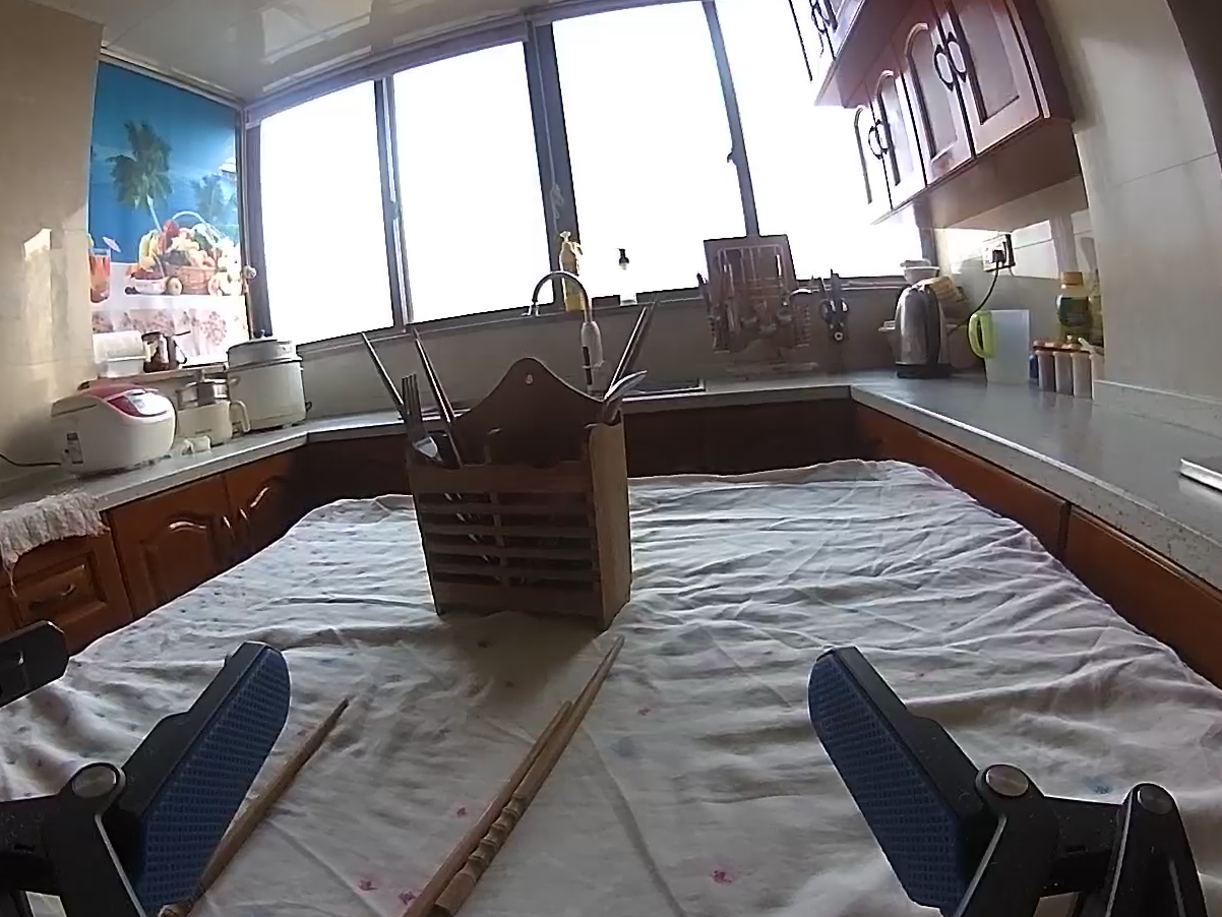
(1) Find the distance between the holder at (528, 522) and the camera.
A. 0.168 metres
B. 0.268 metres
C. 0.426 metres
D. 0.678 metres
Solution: C. 0.426 metres
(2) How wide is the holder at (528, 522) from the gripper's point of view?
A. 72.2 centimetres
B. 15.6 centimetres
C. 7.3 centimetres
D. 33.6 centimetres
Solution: B. 15.6 centimetres
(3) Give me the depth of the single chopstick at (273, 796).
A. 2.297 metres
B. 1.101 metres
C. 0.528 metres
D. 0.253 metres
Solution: D. 0.253 metres
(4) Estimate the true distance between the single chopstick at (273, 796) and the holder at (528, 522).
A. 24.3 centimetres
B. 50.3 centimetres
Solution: A. 24.3 centimetres
